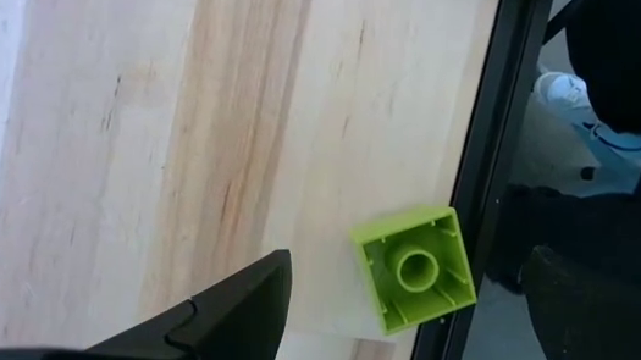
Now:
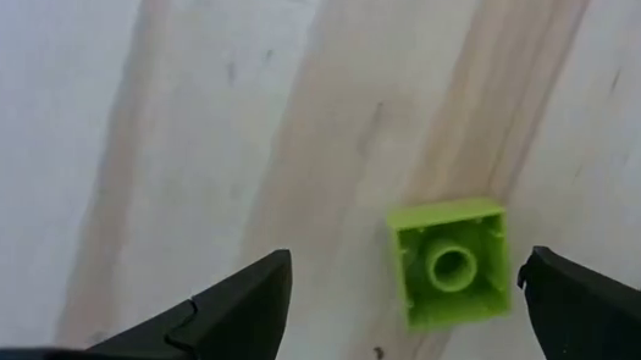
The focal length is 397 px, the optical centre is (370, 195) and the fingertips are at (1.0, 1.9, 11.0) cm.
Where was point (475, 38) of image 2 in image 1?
[208, 4]
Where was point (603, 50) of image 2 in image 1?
[345, 2]
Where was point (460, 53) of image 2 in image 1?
[195, 20]
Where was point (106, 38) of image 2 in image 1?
out of view
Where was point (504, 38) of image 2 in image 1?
[239, 1]
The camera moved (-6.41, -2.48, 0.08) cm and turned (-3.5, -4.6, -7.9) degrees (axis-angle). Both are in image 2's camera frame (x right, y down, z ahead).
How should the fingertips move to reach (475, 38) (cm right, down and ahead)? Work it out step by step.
Same point in image 1: (208, 4)
Lens distortion: small
Corrected for the turn = (208, 4) rotated by (3.5, 4.6, 7.9) degrees = (269, -40)
Disparity in x = 269 − 475 = -206 px
Pixels from centre = 269 − 370 = -101 px
Depth = (focal length × move right − pixels from centre × move ahead) ÷ disparity = (397 × (-6.41) − (-101) × 0.08) ÷ (-206) = (-2544.77 − (-8.08)) ÷ (-206) = -2536.69 ÷ (-206) = 12.3 cm
Right of the camera = (x − centre x) × depth ÷ focal length = (475 − 370) × 12.3 ÷ 397 = 3.3 cm
Down from the camera = (y − centre y) × depth ÷ focal length = (38 − 195) × 12.3 ÷ 397 = -4.9 cm
Offset = (right, down, depth) − fingertips = (3.3, -4.9, 12.3) − (1.0, 1.9, 11.0) = (2.3, -6.8, 1.3) cm
Would closing now pinch that exact spot? no
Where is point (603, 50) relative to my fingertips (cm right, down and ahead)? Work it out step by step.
Same point in image 1: (345, 2)
Lens distortion: small
Corrected for the turn = (345, 2) rotated by (3.5, 4.6, 7.9) degrees = (406, -29)
Disparity in x = 406 − 603 = -197 px
Pixels from centre = 406 − 370 = 36 px
Depth = (focal length × move right − pixels from centre × move ahead) ÷ disparity = (397 × (-6.41) − 36 × 0.08) ÷ (-197) = (-2544.77 − 2.88) ÷ (-197) = -2547.65 ÷ (-197) = 12.9 cm
Right of the camera ≈ 7.7 cm
Down from the camera ≈ -4.8 cm
Offset = (right, down, depth) − fingertips = (7.7, -4.8, 12.9) − (1.0, 1.9, 11.0) = (6.7, -6.7, 1.9) cm
Would closing now pinch that exact spot? no
